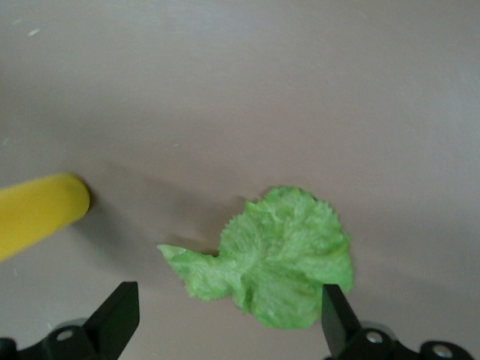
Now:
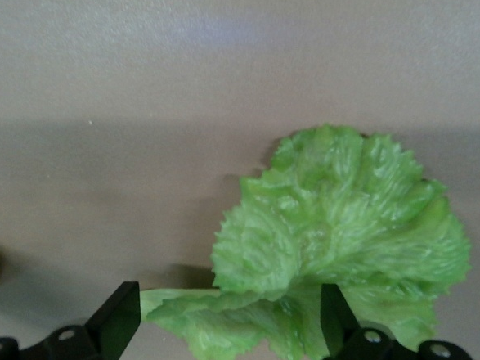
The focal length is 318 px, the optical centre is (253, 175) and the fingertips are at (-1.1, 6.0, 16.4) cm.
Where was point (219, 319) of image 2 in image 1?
[208, 273]
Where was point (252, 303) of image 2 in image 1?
[231, 267]
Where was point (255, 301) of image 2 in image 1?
[233, 267]
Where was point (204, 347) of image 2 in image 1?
[194, 287]
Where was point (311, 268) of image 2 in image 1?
[267, 260]
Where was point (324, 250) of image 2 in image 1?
[277, 252]
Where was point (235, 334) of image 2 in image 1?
[214, 285]
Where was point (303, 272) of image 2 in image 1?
[263, 261]
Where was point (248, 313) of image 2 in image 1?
[226, 274]
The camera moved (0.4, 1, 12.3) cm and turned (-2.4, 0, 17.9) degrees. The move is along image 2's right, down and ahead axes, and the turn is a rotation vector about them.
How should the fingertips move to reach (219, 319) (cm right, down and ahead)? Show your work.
In image 1: (208, 273)
Lens distortion: small
With the camera's turn undone = (208, 273) rotated by (2.4, 0, -17.9) degrees = (238, 268)
Disparity in y = 268 − 319 = -51 px
Pixels from centre = 268 − 175 = 93 px
Depth = (focal length × move down − pixels from centre × move ahead) / disparity = (318 × 1 − 93 × 12.3) / (-51) = (318 − 1143.9) / (-51) = -825.9 / (-51) = 16.2 cm
Right of the camera = (x − centre x) × depth / focal length = (219 − 253) × 16.2 / 318 = -1.7 cm
Down from the camera = (y − centre y) × depth / focal length = (319 − 175) × 16.2 / 318 = 7.3 cm
Offset = (right, down, depth) − fingertips = (-1.7, 7.3, 16.2) − (-1.1, 6.0, 16.4) = (-0.6, 1.3, -0.2) cm
Is that point where the fingertips would close? maybe
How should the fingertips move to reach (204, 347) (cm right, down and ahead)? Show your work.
In image 1: (194, 287)
Lens distortion: small
With the camera's turn undone = (194, 287) rotated by (2.4, 0, -17.9) degrees = (230, 285)
Disparity in y = 285 − 347 = -62 px
Pixels from centre = 285 − 175 = 110 px
Depth = (focal length × move down − pixels from centre × move ahead) / disparity = (318 × 1 − 110 × 12.3) / (-62) = (318 − 1353) / (-62) = -1035 / (-62) = 16.7 cm
Right of the camera = (x − centre x) × depth / focal length = (204 − 253) × 16.7 / 318 = -2.6 cm
Down from the camera = (y − centre y) × depth / focal length = (347 − 175) × 16.7 / 318 = 9.0 cm
Offset = (right, down, depth) − fingertips = (-2.6, 9.0, 16.7) − (-1.1, 6.0, 16.4) = (-1.5, 3.0, 0.3) cm
Is that point where the fingertips would close? no
